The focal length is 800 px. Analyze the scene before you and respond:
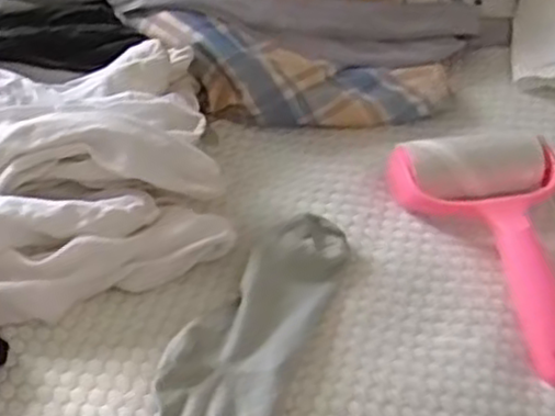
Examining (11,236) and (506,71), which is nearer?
(11,236)

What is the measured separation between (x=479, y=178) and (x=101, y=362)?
314 millimetres

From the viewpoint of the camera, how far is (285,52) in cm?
66.7

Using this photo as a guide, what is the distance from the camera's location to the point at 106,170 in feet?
1.705

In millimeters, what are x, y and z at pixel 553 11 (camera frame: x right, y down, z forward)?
(252, -183, 786)

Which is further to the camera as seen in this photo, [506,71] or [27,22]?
[506,71]

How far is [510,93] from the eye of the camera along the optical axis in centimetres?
73.7

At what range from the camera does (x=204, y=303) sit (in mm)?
527

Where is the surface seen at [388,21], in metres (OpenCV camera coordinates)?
(0.095, -0.163, 0.719)

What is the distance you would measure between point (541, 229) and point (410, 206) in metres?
0.100

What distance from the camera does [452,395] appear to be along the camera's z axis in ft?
1.705

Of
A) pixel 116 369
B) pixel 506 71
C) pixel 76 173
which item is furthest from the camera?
pixel 506 71

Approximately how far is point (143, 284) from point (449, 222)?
0.230 meters

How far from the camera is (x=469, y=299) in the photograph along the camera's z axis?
0.574 meters

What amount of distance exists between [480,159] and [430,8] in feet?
0.618

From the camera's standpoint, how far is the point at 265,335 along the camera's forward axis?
507 mm

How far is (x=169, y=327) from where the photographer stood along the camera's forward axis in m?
0.511

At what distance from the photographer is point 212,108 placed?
2.127 ft

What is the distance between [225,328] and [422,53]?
35.0 cm

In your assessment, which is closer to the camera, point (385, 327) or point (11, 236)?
point (11, 236)

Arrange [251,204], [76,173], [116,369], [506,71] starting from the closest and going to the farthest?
1. [116,369]
2. [76,173]
3. [251,204]
4. [506,71]

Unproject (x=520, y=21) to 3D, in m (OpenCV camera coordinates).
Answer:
(0.227, -0.177, 0.799)

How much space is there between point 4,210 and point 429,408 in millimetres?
291
